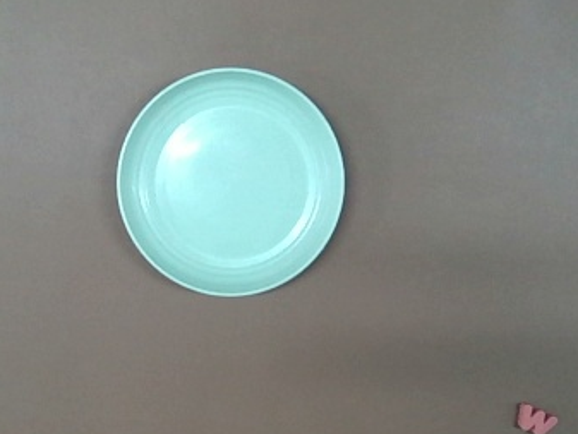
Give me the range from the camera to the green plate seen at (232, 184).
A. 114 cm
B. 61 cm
B
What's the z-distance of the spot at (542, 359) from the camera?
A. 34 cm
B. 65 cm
B
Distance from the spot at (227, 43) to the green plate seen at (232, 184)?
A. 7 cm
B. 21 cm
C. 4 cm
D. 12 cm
D
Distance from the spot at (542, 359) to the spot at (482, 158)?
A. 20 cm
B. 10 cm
A
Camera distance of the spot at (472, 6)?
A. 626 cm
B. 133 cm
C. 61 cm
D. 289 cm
C
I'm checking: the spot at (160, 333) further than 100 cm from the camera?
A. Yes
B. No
B
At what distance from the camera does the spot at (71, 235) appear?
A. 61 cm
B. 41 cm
A
